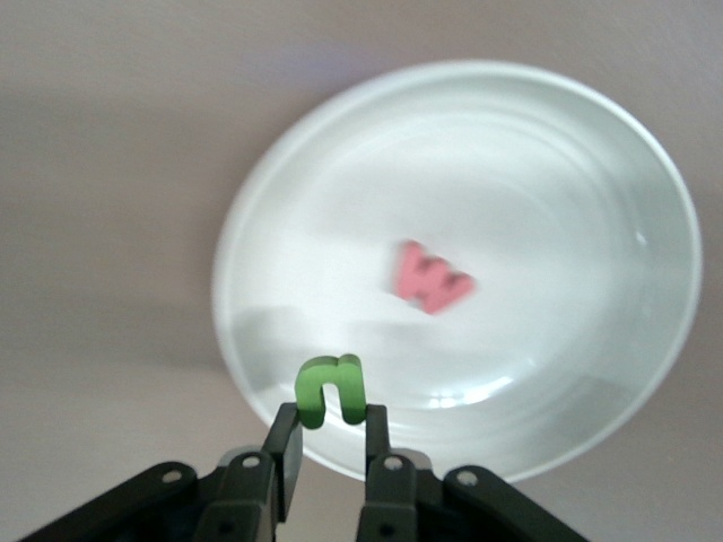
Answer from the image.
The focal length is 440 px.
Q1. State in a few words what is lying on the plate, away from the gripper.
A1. A pink letter-shaped piece

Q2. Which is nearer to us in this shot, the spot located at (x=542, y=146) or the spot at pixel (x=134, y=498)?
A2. The spot at pixel (x=134, y=498) is closer.

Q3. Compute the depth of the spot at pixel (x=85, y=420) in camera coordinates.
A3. The camera is 9.3 in from the spot at pixel (x=85, y=420).

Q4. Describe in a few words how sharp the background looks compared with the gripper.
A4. Blurrier than the gripper

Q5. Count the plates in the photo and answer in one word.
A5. One

